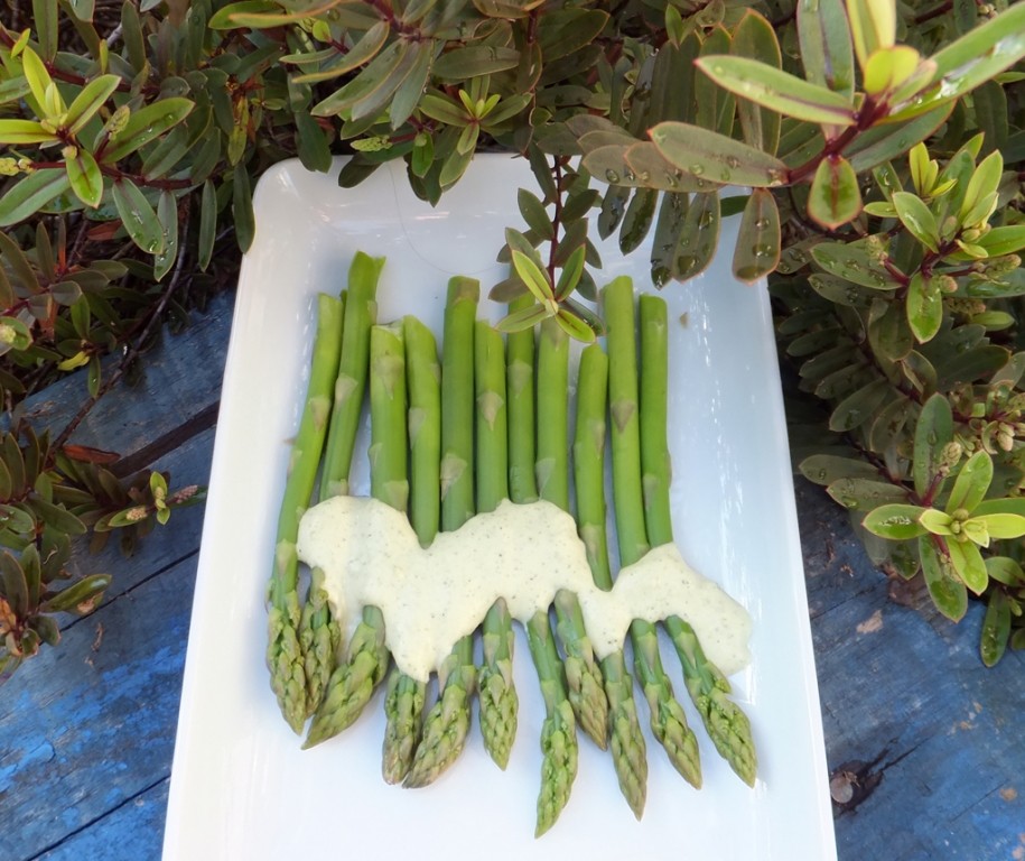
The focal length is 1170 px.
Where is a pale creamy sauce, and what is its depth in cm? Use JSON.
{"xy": [503, 571], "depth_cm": 39.7}
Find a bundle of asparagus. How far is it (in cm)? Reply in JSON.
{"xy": [477, 469], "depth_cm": 41.0}
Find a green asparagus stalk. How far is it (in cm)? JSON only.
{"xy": [453, 515], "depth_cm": 40.2}
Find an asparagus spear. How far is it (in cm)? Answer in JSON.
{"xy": [538, 623], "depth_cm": 39.3}
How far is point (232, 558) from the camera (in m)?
0.38
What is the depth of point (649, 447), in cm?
40.5
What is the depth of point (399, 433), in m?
0.41
